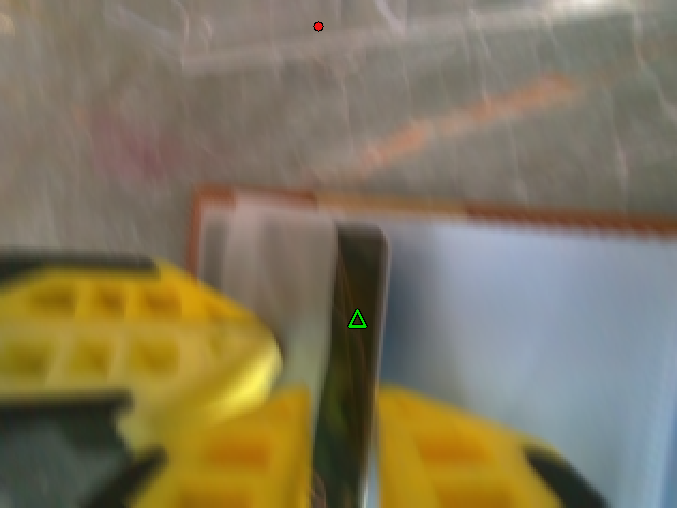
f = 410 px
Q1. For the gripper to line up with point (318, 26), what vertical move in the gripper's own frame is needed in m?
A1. 0.079 up

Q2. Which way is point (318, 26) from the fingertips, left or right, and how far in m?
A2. 0.008 to the left

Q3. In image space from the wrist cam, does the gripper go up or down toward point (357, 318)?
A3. up

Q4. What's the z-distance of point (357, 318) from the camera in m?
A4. 0.088

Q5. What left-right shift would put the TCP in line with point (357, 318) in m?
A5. 0.003 to the right

